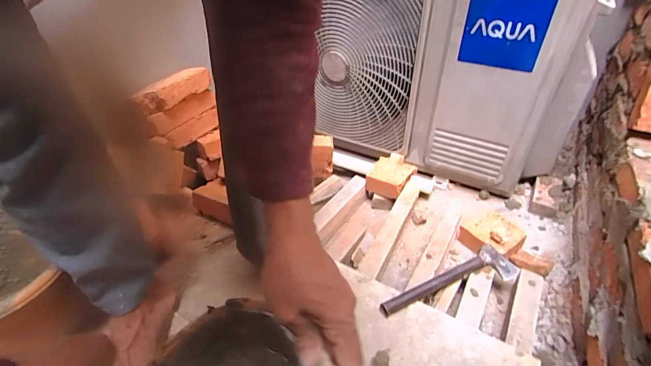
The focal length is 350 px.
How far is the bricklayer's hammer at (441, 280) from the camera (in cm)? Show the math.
Opposite edges: (379, 306), (520, 269)
Actual size across the line of sight ~ 27.0 cm
Size in pixels = sqrt((520 - 379)**2 + (306 - 269)**2) = 146 px
Distance from the camera = focal length * actual size / size in pixels = 350 * 27.0 / 146 = 64.7 cm
